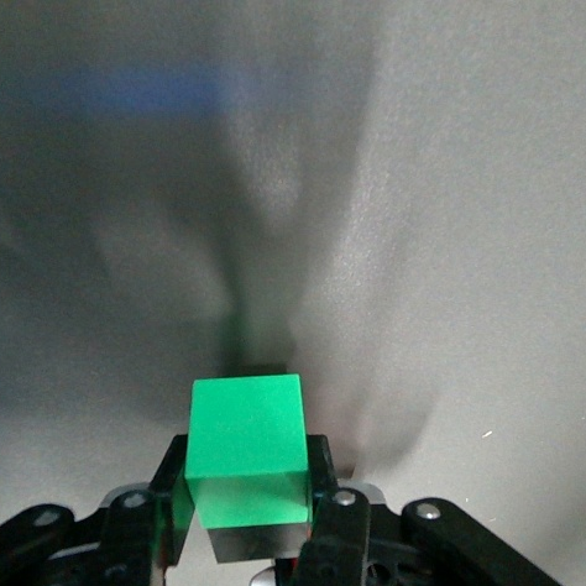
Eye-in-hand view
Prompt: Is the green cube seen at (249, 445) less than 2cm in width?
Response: no

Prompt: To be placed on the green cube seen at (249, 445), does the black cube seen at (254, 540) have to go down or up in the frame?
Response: up

